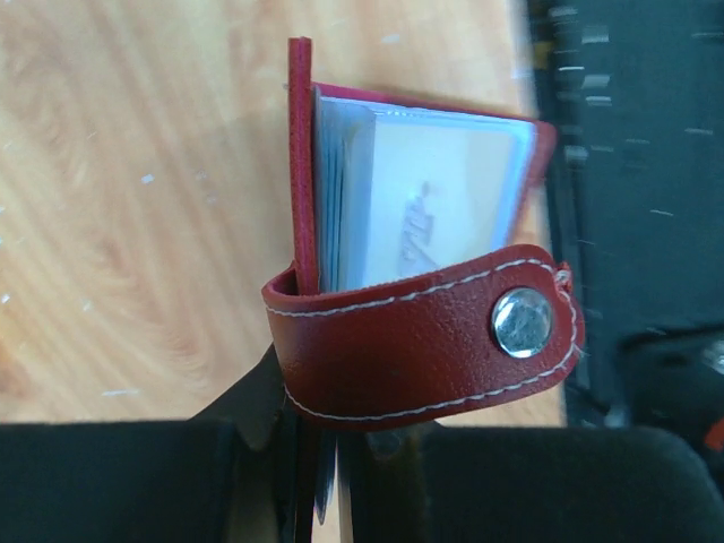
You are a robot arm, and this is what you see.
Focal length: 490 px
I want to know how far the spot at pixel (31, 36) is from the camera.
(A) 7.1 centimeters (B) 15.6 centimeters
(B) 15.6 centimeters
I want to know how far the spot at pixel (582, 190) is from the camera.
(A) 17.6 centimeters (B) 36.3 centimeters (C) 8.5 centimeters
(A) 17.6 centimeters
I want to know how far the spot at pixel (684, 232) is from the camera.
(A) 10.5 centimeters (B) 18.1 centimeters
(B) 18.1 centimeters
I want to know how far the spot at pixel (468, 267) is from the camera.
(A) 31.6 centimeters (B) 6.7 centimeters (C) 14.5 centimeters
(B) 6.7 centimeters
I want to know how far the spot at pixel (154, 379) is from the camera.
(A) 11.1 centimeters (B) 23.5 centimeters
(B) 23.5 centimeters
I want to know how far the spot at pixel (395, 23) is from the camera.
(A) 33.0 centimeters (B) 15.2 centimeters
(B) 15.2 centimeters
